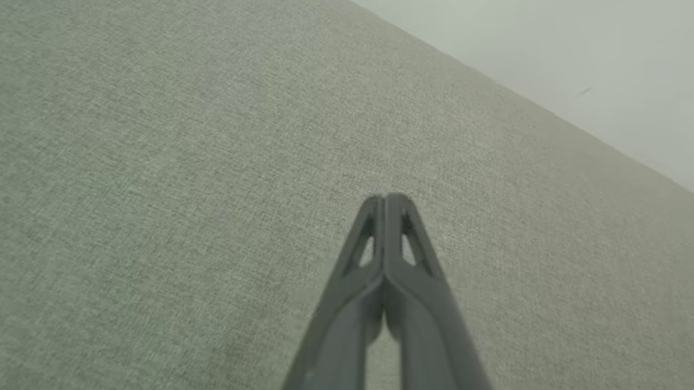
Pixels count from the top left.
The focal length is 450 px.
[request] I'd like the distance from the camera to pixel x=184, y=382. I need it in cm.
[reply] approx. 15.4 centimetres
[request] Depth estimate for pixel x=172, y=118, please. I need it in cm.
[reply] approx. 22.4 centimetres
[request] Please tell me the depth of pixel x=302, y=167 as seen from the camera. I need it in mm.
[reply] approx. 232 millimetres
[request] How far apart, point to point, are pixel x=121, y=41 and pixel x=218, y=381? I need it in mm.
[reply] approx. 192 millimetres
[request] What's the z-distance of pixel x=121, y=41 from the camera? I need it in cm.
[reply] approx. 25.0 centimetres
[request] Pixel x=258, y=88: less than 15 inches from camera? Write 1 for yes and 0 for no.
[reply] 1
